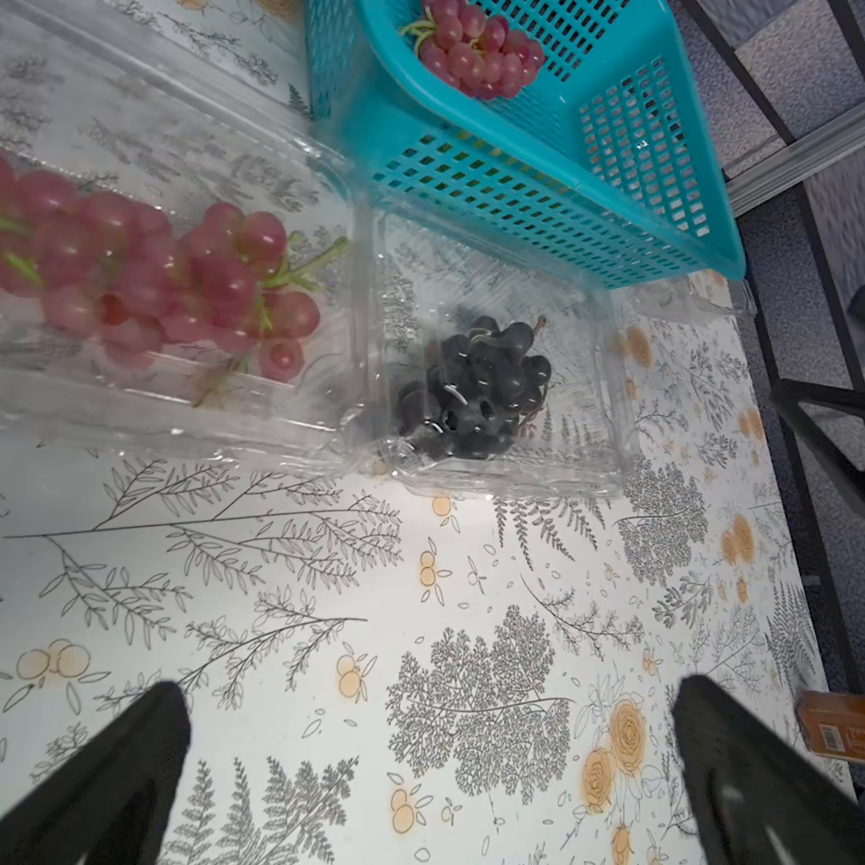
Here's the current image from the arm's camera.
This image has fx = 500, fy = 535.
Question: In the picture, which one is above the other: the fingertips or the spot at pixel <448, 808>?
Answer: the fingertips

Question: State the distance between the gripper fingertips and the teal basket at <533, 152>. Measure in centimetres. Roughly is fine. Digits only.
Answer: 21

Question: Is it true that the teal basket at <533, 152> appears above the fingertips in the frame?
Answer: yes

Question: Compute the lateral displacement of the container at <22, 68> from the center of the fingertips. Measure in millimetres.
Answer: 161 to the left

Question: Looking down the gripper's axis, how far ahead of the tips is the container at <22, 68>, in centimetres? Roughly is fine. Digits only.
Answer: 18

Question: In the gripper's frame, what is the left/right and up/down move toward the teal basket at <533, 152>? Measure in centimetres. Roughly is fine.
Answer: 5 to the right, 8 up

